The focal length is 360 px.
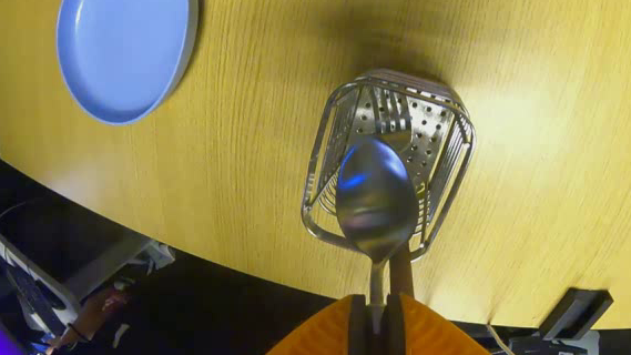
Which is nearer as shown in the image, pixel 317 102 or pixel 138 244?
pixel 317 102

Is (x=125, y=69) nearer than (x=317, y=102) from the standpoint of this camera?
No

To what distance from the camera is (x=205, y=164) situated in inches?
13.72

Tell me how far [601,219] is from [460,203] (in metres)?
0.131

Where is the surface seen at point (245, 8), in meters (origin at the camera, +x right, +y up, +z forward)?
(-0.064, 0.157, 0.268)

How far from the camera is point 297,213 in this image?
33.5cm

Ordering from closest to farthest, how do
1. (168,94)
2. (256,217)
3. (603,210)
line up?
1. (603,210)
2. (168,94)
3. (256,217)

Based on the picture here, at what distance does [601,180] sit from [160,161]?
1.381ft

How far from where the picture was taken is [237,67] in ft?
0.959

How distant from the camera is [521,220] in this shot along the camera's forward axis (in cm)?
26.4

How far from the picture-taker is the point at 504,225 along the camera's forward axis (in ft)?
0.891

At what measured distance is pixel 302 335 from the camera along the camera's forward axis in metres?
0.112

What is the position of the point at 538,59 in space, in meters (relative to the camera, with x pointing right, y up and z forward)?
(0.154, 0.096, 0.208)

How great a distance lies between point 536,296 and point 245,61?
0.369m

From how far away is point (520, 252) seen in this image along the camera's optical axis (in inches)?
10.90

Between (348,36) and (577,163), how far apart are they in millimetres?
211

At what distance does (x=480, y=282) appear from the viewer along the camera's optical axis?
0.303 meters
